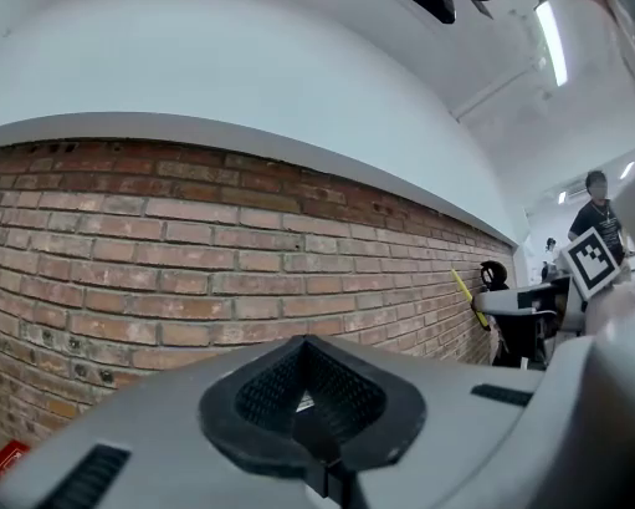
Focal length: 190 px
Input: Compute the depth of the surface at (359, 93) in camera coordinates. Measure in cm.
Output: 63.9 centimeters
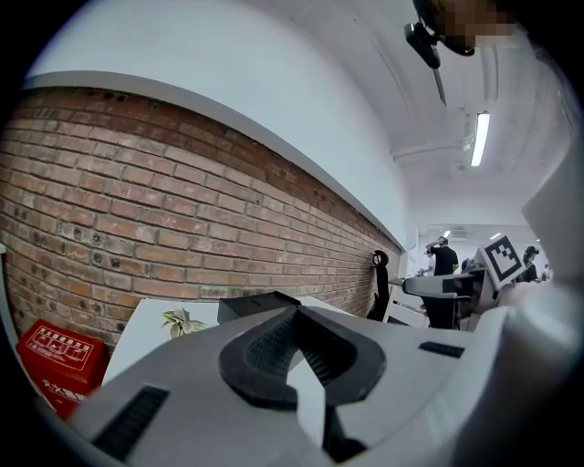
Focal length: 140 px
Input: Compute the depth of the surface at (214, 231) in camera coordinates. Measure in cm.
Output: 47.0 centimeters
